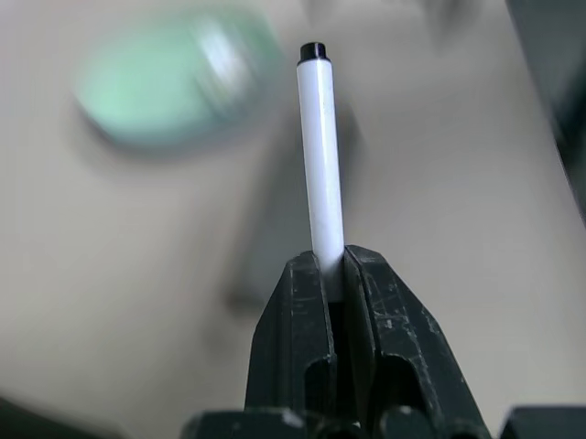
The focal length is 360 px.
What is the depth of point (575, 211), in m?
0.225
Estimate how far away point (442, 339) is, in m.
0.064
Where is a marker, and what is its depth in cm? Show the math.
Pixel: (314, 68)
Opposite edges: (312, 42), (330, 301)
Apparent span = sqrt((330 - 312)^2 + (301 - 42)^2) = 260 px
Actual span ≈ 6.7 cm
Distance from the camera = focal length * actual span / apparent span = 360 * 6.7 / 260 = 9.3 cm
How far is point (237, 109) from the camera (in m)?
0.295
